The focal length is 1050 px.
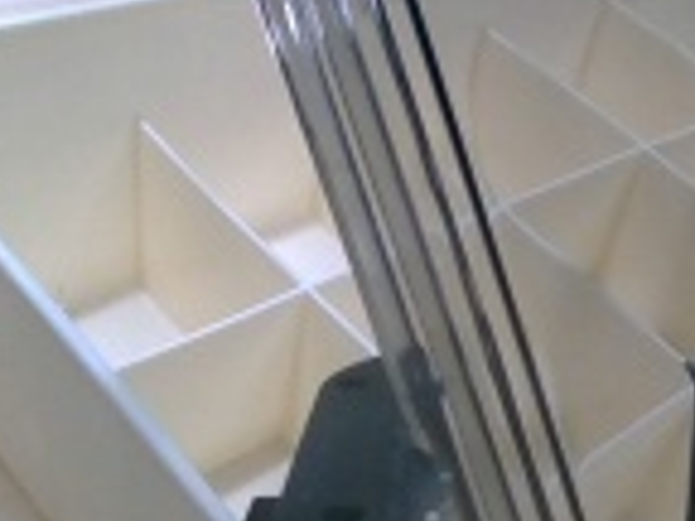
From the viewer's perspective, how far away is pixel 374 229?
82 mm

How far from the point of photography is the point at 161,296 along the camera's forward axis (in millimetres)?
264

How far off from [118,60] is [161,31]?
1.2 cm

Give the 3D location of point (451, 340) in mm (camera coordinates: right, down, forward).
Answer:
(8, 6, 82)

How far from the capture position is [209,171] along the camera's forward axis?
268 mm

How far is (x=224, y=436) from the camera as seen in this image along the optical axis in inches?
8.90

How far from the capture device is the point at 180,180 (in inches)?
9.36

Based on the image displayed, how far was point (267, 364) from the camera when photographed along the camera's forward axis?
0.218 m

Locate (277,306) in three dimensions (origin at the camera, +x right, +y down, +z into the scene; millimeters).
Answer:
(-13, 9, 210)

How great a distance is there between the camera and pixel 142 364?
0.638 feet

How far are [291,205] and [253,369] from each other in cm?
8.3

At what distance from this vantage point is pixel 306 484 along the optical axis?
83 millimetres

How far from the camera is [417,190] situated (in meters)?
0.080

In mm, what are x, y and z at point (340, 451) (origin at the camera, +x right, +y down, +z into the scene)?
(-1, 16, 89)
